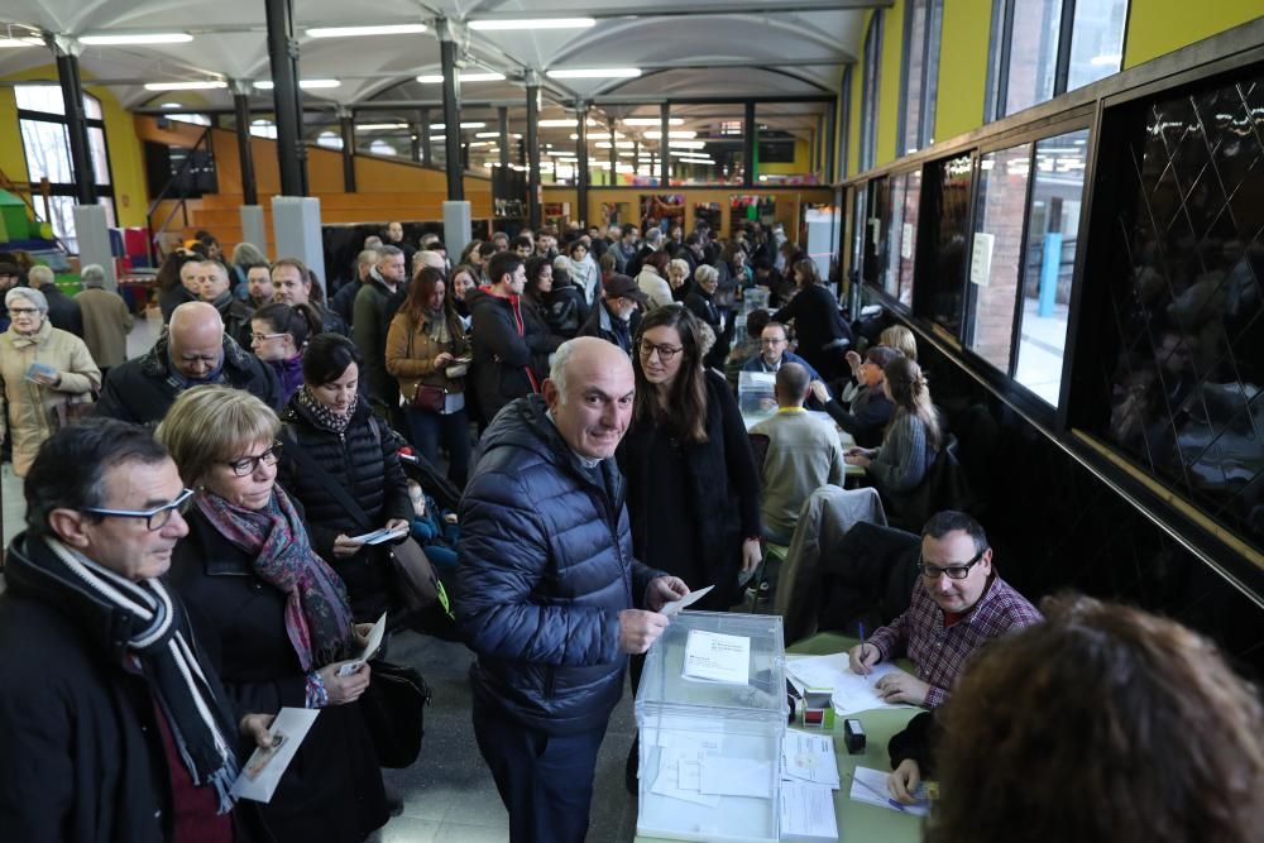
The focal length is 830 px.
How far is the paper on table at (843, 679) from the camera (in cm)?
247.7
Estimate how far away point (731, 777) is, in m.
1.871
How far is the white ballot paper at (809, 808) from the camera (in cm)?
188.8
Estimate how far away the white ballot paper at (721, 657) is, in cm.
199.5
